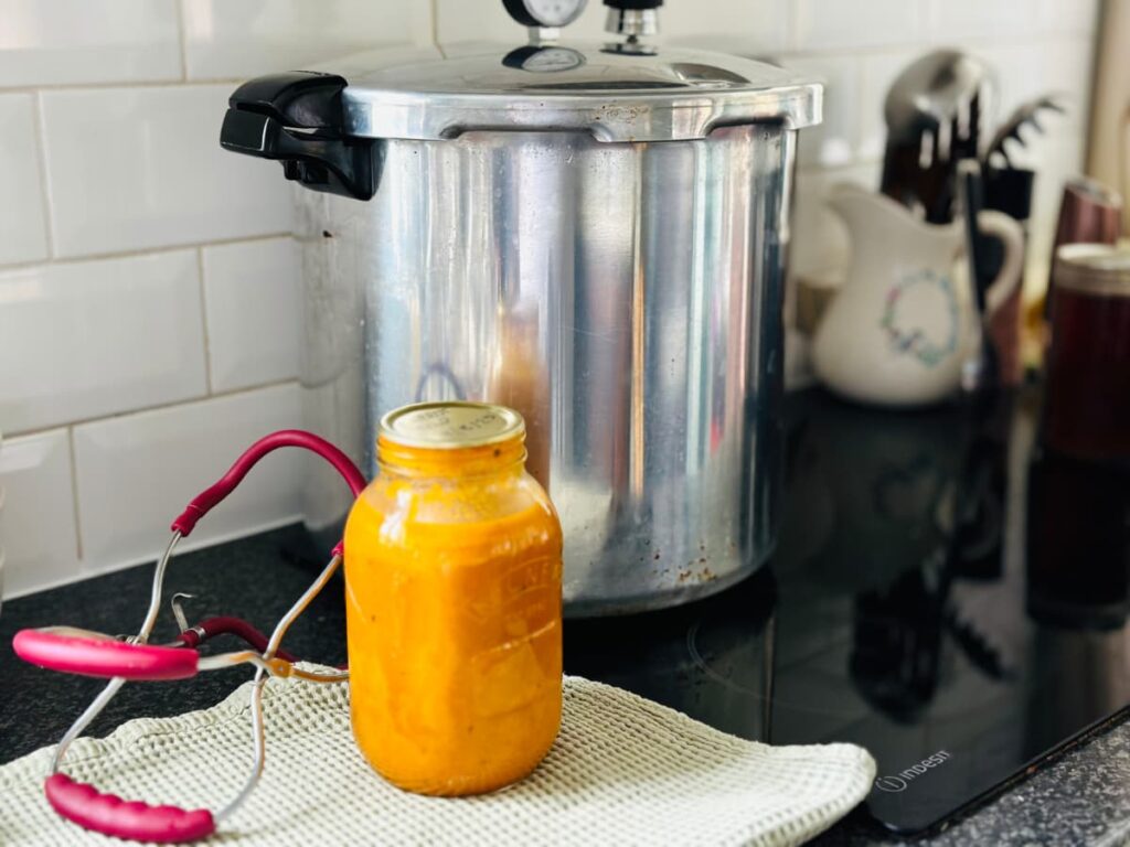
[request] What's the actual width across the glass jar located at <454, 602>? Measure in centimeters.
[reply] Approx. 10.3 cm
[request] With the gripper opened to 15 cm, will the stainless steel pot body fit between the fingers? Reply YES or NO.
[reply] NO
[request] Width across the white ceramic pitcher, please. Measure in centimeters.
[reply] Approx. 15.2 cm
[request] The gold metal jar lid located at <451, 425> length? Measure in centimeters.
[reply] Approx. 7.2 cm
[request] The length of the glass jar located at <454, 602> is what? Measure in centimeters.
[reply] Approx. 19.0 cm
